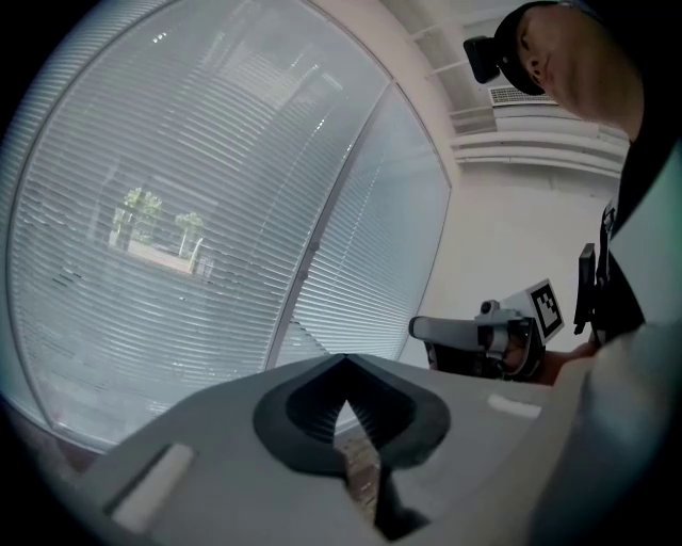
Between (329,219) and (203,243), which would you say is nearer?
(203,243)

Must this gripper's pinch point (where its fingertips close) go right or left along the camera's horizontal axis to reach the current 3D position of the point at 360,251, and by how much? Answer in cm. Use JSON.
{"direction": "right", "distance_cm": 7.4}

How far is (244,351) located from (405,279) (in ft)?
3.26

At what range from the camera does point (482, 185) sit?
129.0 cm

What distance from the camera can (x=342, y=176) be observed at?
579 millimetres

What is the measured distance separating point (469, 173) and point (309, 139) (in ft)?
6.34

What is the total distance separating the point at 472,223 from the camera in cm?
126.4

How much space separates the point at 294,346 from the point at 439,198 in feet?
5.05

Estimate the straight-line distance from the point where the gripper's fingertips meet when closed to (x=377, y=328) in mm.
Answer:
943

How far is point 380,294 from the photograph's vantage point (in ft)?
3.02

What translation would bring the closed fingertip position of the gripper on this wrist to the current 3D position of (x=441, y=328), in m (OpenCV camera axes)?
(0.085, 0.000, 0.024)

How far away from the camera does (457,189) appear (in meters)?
1.42

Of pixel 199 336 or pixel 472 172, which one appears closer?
pixel 199 336

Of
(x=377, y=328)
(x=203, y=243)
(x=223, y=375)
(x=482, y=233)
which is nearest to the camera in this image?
(x=203, y=243)

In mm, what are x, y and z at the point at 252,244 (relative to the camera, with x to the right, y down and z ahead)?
(-282, -86, 453)

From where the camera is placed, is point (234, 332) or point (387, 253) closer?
point (234, 332)

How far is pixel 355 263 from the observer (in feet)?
2.46

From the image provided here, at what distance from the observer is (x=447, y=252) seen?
4.338 feet

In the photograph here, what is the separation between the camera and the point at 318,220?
56.6 centimetres

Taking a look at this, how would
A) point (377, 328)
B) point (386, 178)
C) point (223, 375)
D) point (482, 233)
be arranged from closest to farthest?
point (223, 375) → point (386, 178) → point (377, 328) → point (482, 233)

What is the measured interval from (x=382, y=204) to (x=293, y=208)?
0.48m

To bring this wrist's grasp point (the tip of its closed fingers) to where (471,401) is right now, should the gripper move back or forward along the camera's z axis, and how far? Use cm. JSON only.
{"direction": "back", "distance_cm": 6.8}

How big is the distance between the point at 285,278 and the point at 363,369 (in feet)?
1.67

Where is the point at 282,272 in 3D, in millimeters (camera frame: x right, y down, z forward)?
(-208, -1, 532)

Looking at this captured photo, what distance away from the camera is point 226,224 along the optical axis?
0.39 metres

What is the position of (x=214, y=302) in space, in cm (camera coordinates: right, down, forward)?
(-38.8, 9.0, 40.6)

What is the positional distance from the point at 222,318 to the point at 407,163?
1.22 m
